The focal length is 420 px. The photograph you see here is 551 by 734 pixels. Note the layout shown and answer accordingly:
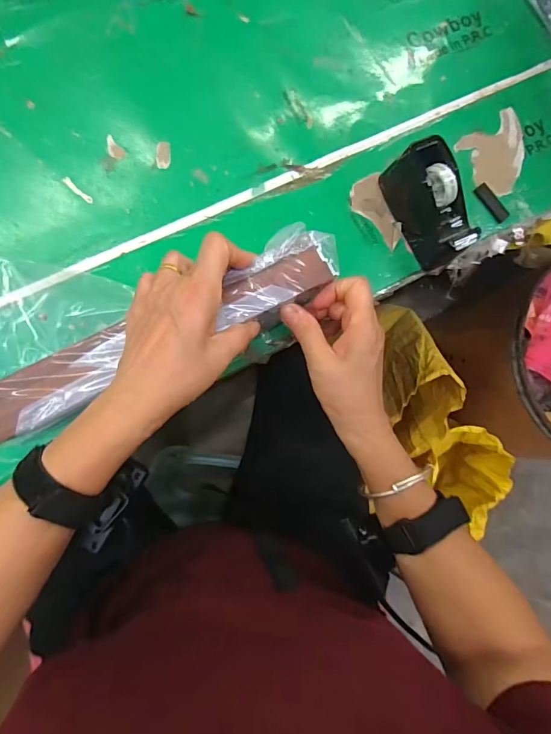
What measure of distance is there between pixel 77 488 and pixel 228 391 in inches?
27.63

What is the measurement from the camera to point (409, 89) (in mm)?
464

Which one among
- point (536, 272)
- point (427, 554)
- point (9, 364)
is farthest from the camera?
point (536, 272)

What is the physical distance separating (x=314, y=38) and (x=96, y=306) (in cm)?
36.7

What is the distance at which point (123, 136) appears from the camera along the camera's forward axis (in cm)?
42.1

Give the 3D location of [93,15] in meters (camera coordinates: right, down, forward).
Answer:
(-0.183, -0.353, 0.421)

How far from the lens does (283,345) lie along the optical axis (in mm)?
429

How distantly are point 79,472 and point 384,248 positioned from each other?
353 mm

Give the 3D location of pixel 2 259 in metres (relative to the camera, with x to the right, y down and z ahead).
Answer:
(-0.254, -0.100, 0.391)

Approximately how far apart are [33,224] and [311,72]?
32.6 cm

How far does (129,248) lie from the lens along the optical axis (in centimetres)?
41.1

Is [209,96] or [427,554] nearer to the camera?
[427,554]

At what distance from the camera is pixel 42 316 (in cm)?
39.0

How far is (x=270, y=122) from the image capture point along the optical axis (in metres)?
0.441

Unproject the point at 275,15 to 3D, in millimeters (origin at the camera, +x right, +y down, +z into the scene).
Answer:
(0, -377, 451)

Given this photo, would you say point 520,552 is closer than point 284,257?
No

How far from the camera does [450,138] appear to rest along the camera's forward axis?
0.466 m

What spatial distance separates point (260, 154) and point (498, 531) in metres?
1.092

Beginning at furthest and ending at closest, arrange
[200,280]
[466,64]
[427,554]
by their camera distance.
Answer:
[466,64]
[427,554]
[200,280]

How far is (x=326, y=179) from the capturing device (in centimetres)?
44.7

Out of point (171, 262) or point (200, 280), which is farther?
point (171, 262)

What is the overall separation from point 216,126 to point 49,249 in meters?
0.208

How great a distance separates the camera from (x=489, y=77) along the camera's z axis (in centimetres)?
48.6
